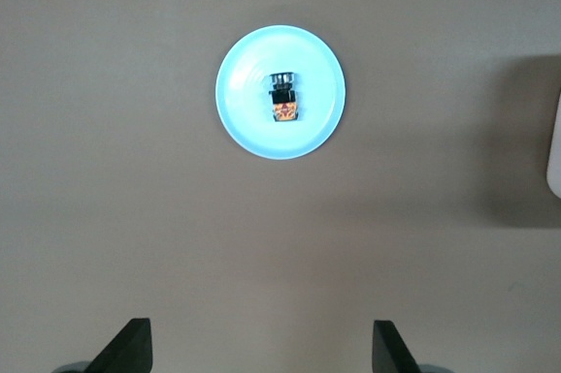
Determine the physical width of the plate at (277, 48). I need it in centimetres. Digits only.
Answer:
18.6
